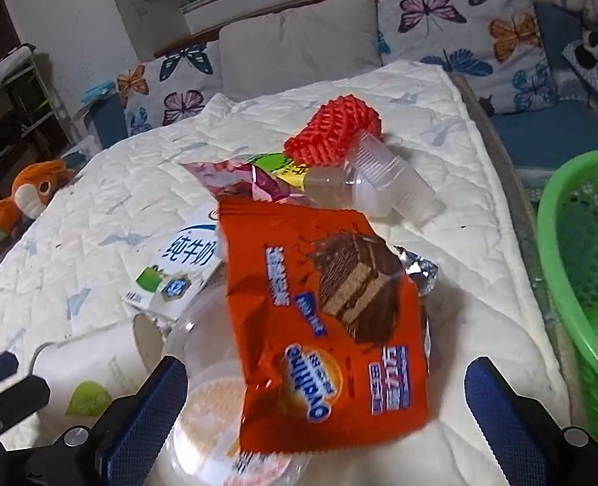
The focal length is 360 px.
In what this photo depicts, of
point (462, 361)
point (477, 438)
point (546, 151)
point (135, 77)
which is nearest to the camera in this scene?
point (477, 438)

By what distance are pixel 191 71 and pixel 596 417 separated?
144.5 centimetres

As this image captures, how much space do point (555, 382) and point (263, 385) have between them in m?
0.142

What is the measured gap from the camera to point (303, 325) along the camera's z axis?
0.149m

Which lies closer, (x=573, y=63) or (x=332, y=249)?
(x=332, y=249)

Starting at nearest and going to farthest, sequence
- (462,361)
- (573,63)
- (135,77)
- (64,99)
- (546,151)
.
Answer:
(462,361) < (546,151) < (573,63) < (135,77) < (64,99)

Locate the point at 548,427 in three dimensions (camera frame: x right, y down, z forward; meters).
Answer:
(0.059, 0.044, 0.062)

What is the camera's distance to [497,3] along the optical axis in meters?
0.827

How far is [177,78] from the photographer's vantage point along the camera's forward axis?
1229 millimetres

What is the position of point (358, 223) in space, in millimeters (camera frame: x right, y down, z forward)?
(26, -9, 160)

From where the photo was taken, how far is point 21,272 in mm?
448

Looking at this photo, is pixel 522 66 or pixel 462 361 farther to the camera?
pixel 522 66

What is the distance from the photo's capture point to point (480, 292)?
195mm

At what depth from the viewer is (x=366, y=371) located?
0.146 m

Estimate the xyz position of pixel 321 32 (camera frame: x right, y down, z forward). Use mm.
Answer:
(61, -693, 1044)

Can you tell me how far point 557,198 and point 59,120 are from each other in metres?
2.374

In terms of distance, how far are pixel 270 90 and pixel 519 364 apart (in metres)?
1.195

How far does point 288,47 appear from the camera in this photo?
1096 millimetres

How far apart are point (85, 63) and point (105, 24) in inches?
10.14

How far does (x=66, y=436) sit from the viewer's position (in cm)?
6.5

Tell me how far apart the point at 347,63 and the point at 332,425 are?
114.3cm

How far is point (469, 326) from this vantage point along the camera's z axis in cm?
18.1

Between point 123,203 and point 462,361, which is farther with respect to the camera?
point 123,203
